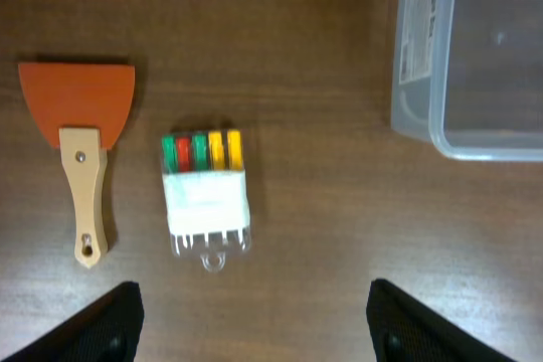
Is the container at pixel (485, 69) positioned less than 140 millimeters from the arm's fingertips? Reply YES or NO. NO
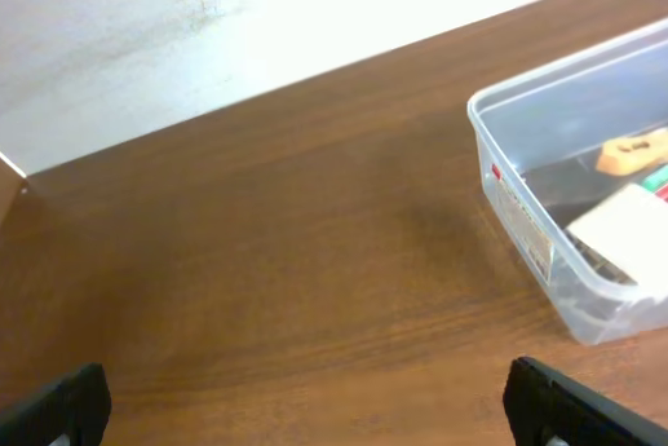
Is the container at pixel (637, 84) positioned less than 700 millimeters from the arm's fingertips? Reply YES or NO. YES
